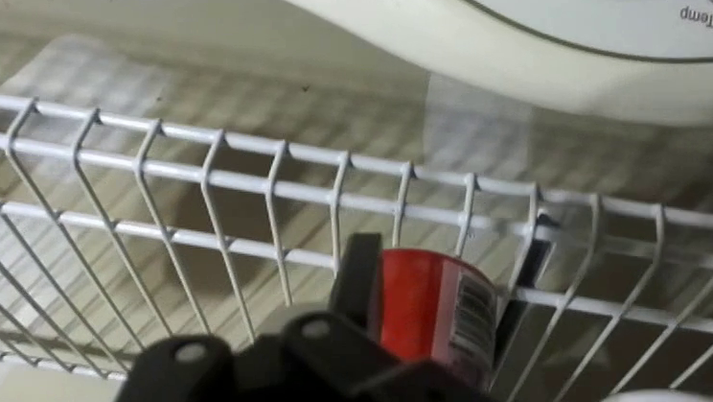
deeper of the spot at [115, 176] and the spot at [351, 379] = the spot at [115, 176]
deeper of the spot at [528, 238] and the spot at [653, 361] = the spot at [653, 361]
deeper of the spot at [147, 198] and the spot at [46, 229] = the spot at [46, 229]
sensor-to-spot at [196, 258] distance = 337 mm
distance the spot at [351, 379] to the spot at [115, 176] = 209 mm
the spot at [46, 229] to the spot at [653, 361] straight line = 289 mm
